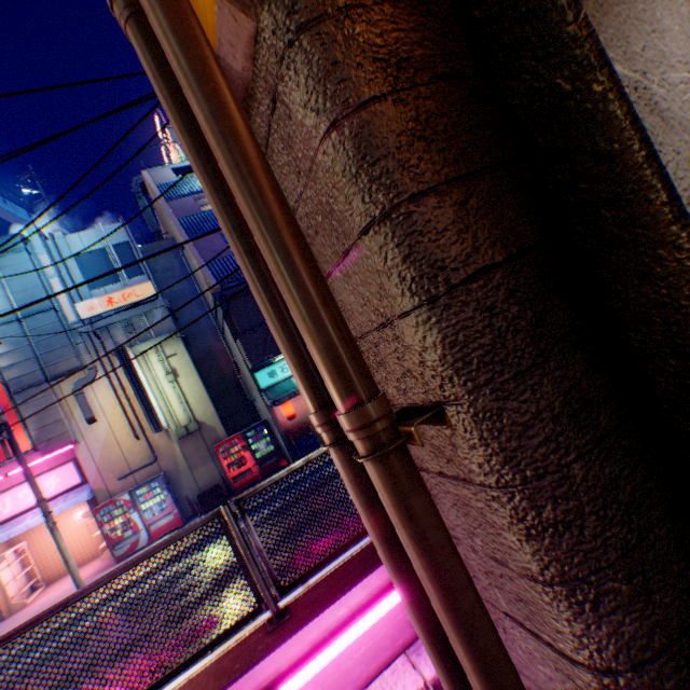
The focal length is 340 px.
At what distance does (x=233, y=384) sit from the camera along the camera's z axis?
57.9 ft

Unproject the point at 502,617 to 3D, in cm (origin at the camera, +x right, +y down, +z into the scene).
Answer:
(82, 142, 180)

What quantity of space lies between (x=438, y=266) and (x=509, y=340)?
40 cm

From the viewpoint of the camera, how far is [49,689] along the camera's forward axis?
6738 millimetres

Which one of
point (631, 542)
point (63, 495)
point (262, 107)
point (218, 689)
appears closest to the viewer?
point (631, 542)

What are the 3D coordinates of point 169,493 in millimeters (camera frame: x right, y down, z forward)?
(-6550, 5542, 12898)

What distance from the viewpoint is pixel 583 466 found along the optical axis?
1.34 metres

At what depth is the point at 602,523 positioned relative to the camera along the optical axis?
4.36 ft

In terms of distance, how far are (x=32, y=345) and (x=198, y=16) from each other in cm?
1580

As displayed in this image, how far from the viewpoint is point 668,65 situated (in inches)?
51.7

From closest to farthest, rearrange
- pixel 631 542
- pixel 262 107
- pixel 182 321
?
pixel 631 542
pixel 262 107
pixel 182 321

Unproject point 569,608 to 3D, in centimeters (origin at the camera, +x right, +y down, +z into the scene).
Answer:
(88, 103, 135)

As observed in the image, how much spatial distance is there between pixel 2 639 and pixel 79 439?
12395mm

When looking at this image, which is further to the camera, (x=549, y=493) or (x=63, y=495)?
(x=63, y=495)

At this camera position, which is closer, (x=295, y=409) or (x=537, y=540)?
(x=537, y=540)

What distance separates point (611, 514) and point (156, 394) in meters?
15.6

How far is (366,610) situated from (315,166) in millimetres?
4026

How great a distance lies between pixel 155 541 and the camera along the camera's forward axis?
12.5 metres

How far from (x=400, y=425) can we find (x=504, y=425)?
1.35ft

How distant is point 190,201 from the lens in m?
17.1

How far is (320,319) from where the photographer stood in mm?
1435

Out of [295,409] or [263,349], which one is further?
[295,409]

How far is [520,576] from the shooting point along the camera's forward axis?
4.91 feet
